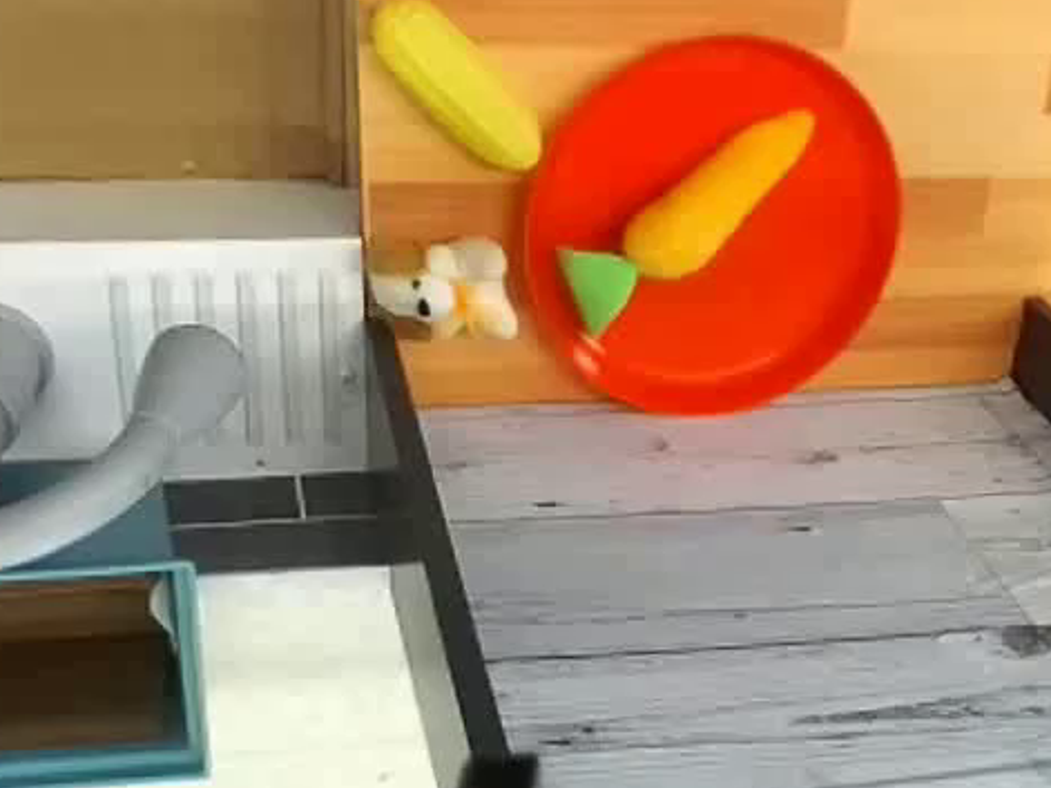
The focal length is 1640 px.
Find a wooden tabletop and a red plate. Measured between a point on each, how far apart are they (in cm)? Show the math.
Wooden tabletop: at (1009, 32), depth ≈ 77.1 cm
Red plate: at (828, 280), depth ≈ 80.2 cm
Offset across the image ≈ 13.8 cm
Depth offset = 80.2 - 77.1 = 3.1 cm
Total distance = √(offset across the image² + depth offset²) = √(13.8² + 3.1²) = 14.1 cm
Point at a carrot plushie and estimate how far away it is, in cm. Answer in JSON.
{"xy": [717, 199], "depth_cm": 75.9}
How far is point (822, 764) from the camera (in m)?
0.58
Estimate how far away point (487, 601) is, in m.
0.65
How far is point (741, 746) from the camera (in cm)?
58.2
